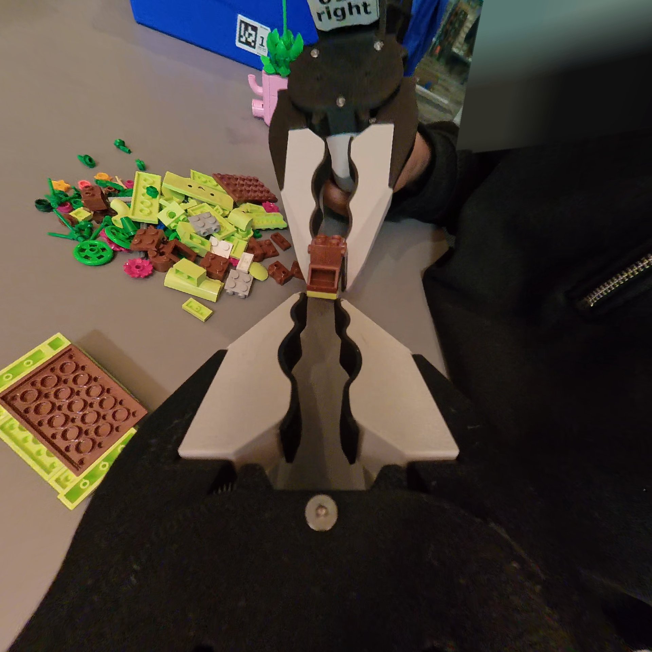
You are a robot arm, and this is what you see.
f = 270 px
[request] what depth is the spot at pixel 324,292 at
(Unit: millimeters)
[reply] It's 145 mm away.
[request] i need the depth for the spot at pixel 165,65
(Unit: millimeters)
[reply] Looks like 306 mm.
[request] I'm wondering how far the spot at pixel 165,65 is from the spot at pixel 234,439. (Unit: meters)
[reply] Around 0.429 m, point to point.
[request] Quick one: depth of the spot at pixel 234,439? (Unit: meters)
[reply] Around 0.067 m.
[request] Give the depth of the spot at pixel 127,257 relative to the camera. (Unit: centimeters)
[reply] Estimated at 17.5 cm.
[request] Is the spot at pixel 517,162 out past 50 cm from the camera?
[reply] no
